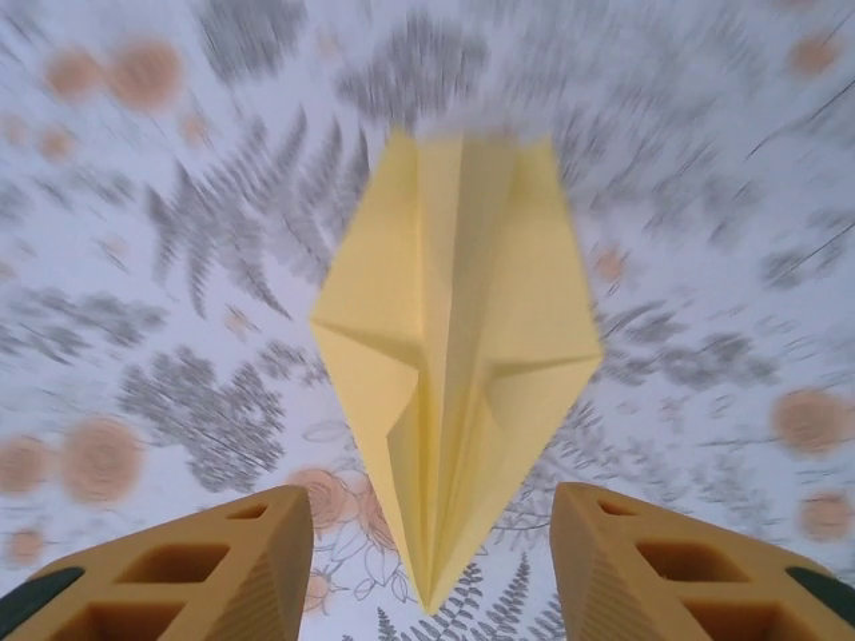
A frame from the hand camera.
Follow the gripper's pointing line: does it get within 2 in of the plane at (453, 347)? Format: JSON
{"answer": true}

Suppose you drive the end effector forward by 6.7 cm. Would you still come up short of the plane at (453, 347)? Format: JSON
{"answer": true}

